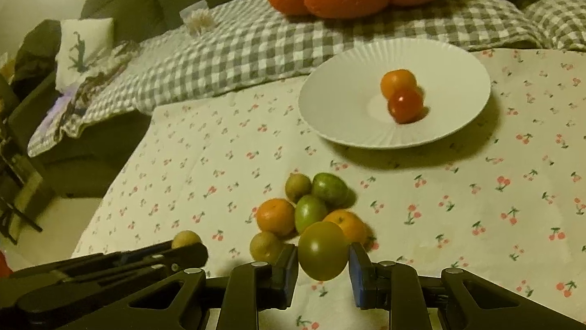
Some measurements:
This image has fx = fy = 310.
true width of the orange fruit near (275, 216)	3 cm
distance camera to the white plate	35 cm
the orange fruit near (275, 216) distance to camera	25 cm
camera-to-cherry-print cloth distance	21 cm
